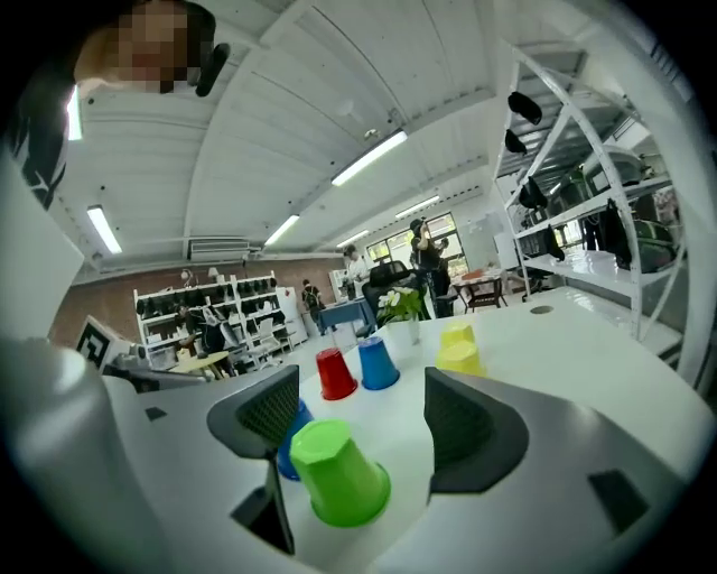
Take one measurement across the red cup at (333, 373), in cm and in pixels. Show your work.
Real span ~ 4.9 cm
Edges: (321, 376), (349, 371)
Apparent span = sqrt((349 - 321)**2 + (376 - 371)**2) = 28 px
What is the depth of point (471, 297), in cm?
219.8
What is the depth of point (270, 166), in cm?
189.1
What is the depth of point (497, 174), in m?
1.531
